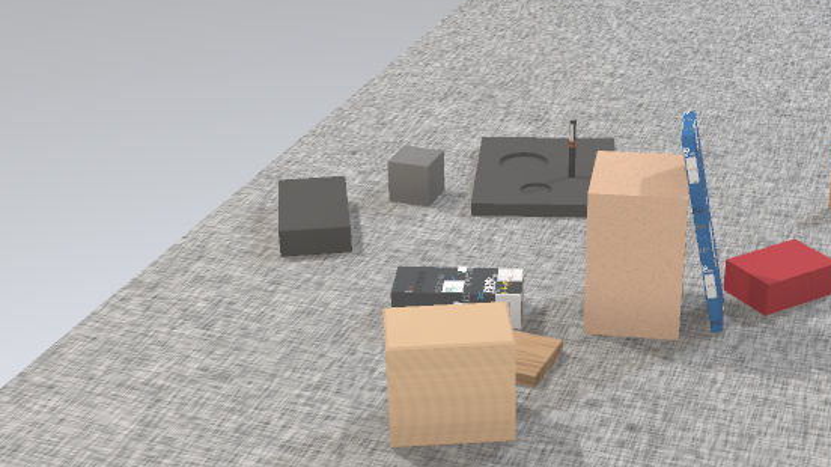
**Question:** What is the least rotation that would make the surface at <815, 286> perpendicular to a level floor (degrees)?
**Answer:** approx. 0°

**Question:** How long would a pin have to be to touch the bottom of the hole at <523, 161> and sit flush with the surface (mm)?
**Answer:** approx. 4 millimeters

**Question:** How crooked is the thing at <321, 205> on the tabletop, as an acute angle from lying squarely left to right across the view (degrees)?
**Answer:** approx. 85°

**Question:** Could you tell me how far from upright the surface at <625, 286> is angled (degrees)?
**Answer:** approx. 0°

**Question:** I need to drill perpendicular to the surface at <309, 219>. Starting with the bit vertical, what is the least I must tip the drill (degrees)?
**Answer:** approx. 0°

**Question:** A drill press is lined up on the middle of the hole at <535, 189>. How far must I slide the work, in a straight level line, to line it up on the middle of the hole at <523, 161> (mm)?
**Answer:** approx. 57 millimeters

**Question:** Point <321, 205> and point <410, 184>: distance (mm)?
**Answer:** approx. 83 millimeters

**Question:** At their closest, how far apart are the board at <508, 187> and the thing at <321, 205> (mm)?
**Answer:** approx. 97 millimeters

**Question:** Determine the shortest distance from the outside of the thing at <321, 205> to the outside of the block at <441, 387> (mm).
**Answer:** approx. 216 millimeters

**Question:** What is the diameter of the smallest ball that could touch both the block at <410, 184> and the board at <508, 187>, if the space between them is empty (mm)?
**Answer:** approx. 25 millimeters

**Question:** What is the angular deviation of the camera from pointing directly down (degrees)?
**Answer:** approx. 64°

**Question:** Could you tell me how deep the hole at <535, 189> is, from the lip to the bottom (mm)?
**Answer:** approx. 3 millimeters

